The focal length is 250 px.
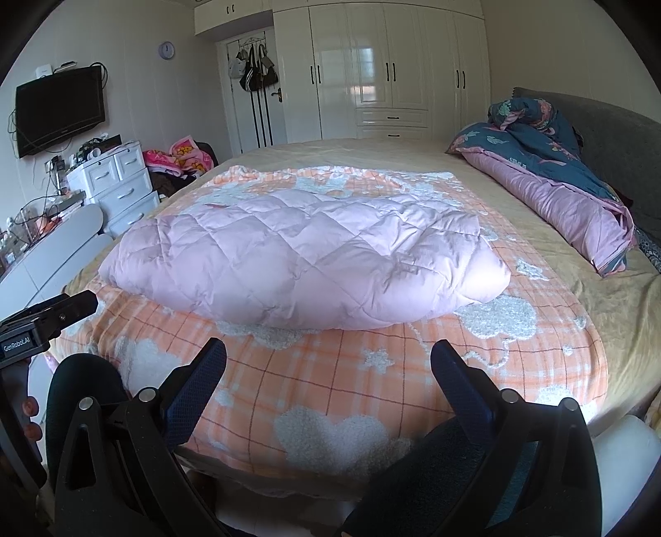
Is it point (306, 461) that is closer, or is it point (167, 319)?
point (306, 461)

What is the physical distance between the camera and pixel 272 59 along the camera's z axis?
91.54 inches

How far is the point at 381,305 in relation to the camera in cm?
24.5

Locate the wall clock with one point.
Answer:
[166,51]

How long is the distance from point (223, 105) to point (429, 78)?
8.871 feet

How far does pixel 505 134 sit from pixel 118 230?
7.541 ft

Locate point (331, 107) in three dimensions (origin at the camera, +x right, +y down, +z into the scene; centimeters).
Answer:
(2.9, -178.0, 234.2)

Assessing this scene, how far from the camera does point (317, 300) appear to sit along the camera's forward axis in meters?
0.252

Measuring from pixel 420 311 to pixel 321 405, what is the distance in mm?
137

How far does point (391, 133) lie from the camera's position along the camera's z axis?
96.15 inches

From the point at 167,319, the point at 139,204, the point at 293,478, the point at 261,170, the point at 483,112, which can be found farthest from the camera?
the point at 483,112

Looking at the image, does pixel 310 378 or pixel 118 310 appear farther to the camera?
pixel 118 310

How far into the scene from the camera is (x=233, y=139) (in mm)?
3147

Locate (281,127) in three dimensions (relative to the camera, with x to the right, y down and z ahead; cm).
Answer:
(-63.0, -191.3, 296.0)

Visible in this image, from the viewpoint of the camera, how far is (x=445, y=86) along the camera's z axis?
2.000 metres

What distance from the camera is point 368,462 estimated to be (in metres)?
0.184

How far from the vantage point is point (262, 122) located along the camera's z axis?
9.737 ft

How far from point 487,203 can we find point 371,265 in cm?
59.5
